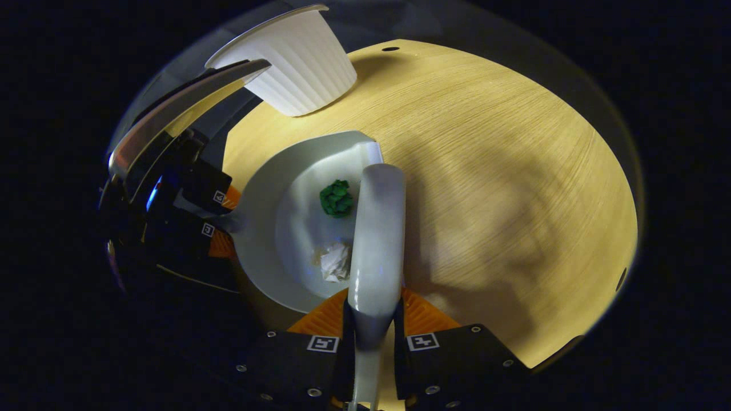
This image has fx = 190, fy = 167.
- viewer distance to the point at (358, 95): 23.4 cm
- depth order the point at (371, 84) vs the point at (432, 235) - farther: The point at (371, 84)
- camera proximity the point at (486, 159) vs the point at (424, 307): The point at (424, 307)
- depth reading for the point at (491, 207): 14.4 cm
- the point at (477, 132) depth from viewpoint: 16.0 cm
- the point at (491, 207) ↔ the point at (432, 235) distance: 6.6 cm
